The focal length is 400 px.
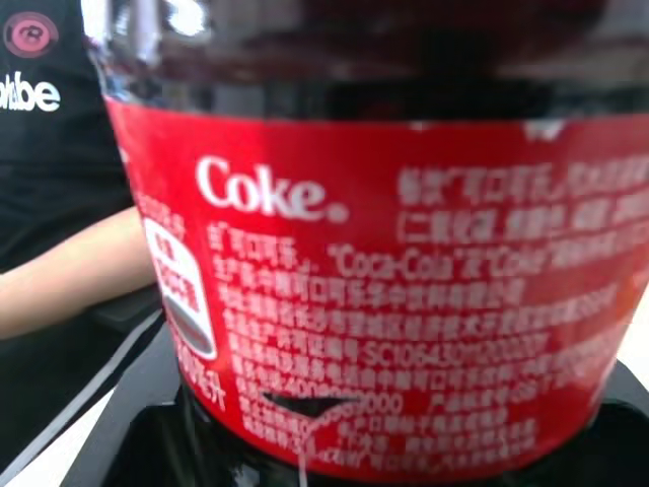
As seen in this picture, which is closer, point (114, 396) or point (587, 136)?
point (587, 136)

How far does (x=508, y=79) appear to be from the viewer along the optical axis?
0.040 meters

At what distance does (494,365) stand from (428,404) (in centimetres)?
1.1

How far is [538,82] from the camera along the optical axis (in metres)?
0.041

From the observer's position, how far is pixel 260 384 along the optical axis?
5.8 cm

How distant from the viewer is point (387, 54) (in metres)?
0.041

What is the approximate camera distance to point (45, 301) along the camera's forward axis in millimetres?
372

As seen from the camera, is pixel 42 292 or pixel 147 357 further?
pixel 42 292

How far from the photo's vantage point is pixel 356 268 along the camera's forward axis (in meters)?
0.048

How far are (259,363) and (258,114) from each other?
3.4 cm

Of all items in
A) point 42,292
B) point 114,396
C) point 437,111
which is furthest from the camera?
point 42,292

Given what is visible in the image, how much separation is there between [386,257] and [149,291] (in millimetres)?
439

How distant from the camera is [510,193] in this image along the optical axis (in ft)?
0.149

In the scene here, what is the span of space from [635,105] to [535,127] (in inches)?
0.46

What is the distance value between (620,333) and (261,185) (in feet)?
0.191

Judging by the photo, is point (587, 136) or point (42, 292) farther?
point (42, 292)

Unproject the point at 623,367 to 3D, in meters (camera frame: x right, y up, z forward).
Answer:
(0.052, -0.021, 0.068)

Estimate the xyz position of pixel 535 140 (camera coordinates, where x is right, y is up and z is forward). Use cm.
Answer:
(2.3, 1.1, 4.2)

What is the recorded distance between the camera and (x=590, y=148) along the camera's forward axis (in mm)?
43

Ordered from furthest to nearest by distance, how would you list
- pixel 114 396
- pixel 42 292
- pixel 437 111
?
pixel 42 292, pixel 114 396, pixel 437 111

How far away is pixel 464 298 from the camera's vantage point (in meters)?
0.049

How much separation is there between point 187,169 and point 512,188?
0.040 m

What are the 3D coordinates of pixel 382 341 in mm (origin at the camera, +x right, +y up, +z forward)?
(8, -12, 52)
